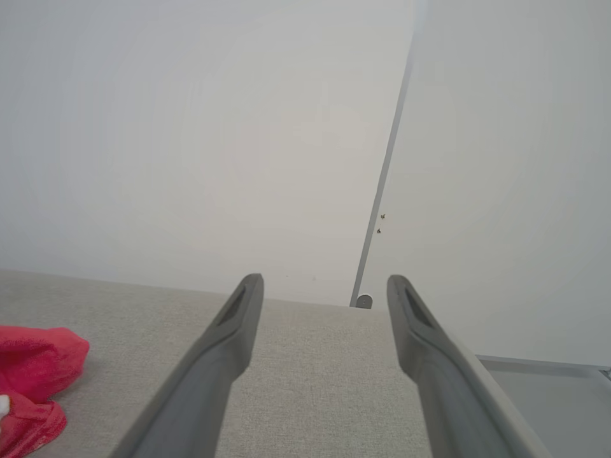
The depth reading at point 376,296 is 32.5 inches.
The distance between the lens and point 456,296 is 32.8 inches.
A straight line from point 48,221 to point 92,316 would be 14.7 inches long.
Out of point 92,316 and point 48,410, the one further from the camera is point 92,316.
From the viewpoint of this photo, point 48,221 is 25.9 inches away.
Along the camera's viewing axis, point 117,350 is 14.2 inches out.
